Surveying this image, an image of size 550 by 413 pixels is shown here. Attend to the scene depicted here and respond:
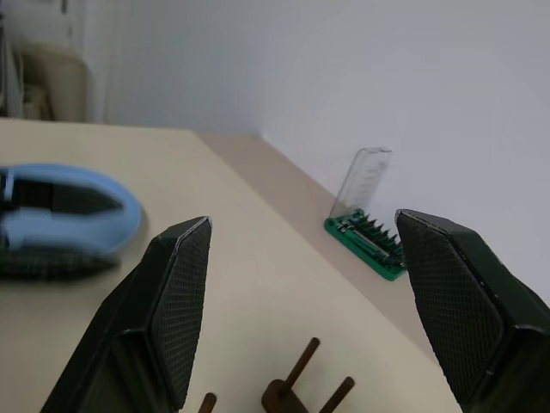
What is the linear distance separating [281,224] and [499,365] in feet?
1.678

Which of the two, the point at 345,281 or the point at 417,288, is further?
the point at 345,281

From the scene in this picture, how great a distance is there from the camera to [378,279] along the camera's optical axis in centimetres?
54.1

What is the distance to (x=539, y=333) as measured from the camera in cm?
5.6

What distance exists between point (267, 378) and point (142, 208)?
27.8cm

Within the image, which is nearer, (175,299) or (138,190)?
(175,299)

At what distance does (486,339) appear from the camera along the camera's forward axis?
62mm

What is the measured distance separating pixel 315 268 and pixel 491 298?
44.6cm

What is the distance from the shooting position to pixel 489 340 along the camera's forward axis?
62 millimetres

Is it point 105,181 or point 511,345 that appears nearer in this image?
point 511,345

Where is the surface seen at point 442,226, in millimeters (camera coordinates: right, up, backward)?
(41, -5, -81)

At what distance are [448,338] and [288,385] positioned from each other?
0.831 feet

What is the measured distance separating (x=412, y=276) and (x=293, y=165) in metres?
0.723

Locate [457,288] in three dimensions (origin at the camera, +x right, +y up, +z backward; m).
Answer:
(0.039, -0.017, -0.070)

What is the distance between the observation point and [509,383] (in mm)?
61

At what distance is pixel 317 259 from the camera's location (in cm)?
52.5

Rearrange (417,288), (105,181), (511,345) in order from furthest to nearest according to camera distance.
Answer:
(105,181)
(417,288)
(511,345)

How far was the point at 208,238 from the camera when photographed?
0.332ft

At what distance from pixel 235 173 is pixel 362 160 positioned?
245 millimetres

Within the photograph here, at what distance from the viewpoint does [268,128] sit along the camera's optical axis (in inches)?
33.71

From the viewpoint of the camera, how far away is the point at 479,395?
0.214 feet

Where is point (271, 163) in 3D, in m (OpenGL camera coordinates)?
(0.003, 0.099, -0.783)

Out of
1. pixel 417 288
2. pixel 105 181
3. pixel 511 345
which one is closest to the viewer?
pixel 511 345
